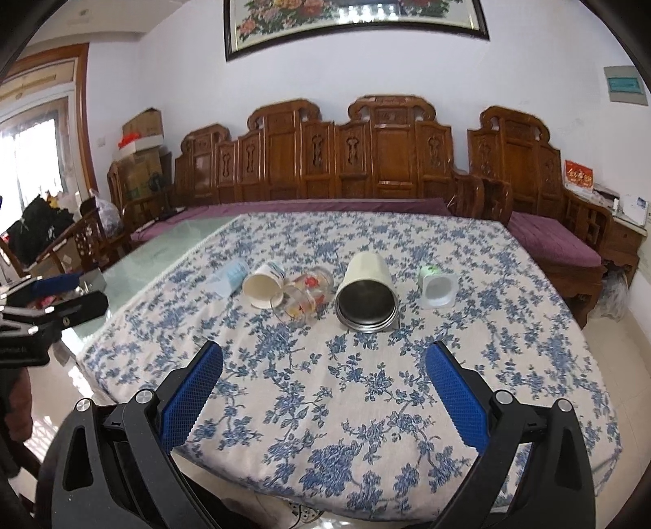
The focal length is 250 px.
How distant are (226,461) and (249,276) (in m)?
0.29

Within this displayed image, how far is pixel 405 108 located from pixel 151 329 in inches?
61.06

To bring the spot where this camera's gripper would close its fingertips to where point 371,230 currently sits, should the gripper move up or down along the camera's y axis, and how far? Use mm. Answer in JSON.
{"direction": "up", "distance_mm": 159}

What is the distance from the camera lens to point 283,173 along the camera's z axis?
1.52 metres

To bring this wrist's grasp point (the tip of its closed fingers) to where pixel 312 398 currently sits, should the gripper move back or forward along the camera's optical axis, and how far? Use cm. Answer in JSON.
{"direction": "forward", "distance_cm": 14.7}

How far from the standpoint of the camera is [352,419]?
247mm

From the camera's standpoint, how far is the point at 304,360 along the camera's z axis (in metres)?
0.33

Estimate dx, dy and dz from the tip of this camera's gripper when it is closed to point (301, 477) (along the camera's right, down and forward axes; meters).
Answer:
(-0.024, 0.167, 0.060)

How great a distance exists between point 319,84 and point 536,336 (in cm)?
166.6

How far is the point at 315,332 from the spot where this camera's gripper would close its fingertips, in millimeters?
253

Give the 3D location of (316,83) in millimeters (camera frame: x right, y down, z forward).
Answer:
(-50, -1214, 1256)

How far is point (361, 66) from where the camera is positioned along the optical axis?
1128mm

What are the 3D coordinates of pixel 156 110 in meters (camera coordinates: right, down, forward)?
(-1.527, -1.490, 1.533)

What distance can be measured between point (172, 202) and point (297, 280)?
2004 mm

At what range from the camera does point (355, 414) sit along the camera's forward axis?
0.25 m

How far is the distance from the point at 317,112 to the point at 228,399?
1.58 metres

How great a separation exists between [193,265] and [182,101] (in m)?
1.89

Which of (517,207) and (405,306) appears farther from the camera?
(517,207)

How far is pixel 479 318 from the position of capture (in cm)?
35.6

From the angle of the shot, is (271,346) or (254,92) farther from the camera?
(254,92)

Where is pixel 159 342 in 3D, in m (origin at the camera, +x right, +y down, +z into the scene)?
(-0.296, 0.123, 0.368)

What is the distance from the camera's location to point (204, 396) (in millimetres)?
89

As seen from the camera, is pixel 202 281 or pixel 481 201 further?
pixel 481 201

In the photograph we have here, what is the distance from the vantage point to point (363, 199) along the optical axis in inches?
55.15

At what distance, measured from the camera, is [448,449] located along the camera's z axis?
0.634 ft

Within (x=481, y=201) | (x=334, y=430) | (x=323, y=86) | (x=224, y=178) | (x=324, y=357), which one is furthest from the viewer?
(x=224, y=178)

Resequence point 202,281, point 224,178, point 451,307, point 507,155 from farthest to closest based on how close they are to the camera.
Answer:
point 224,178 → point 507,155 → point 202,281 → point 451,307
